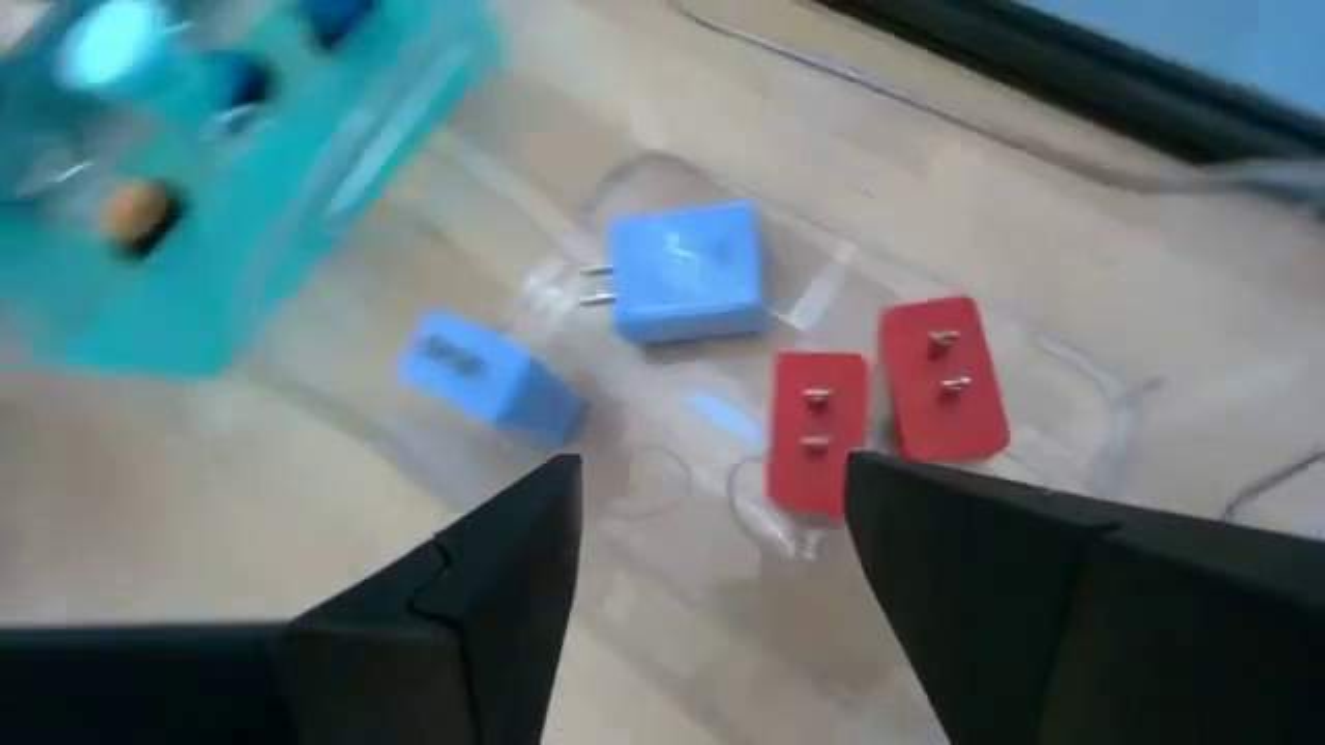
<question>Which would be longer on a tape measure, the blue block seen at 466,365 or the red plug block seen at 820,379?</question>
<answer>the blue block</answer>
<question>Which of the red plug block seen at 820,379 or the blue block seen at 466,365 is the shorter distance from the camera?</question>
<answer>the red plug block</answer>
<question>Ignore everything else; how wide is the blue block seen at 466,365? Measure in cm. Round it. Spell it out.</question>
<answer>three centimetres</answer>
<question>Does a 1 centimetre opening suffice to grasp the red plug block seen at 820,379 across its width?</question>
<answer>no</answer>
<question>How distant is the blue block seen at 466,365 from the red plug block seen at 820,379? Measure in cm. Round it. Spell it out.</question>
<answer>twelve centimetres</answer>
